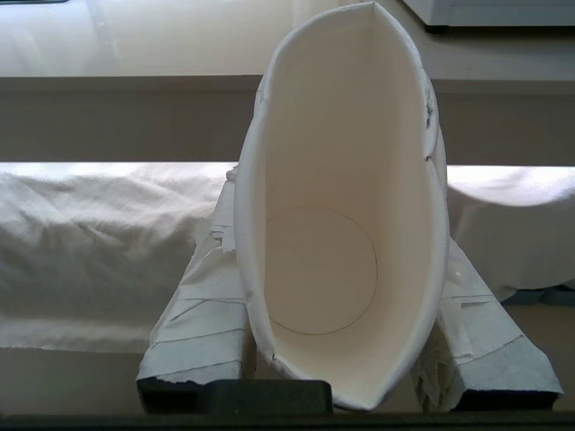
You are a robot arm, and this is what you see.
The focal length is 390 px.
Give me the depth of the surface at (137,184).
72.7 centimeters.
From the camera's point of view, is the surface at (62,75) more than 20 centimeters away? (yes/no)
Yes.
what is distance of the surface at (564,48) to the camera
42.3 centimeters.
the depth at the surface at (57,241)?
70.3 centimeters.
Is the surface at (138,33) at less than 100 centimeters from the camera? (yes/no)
Yes.
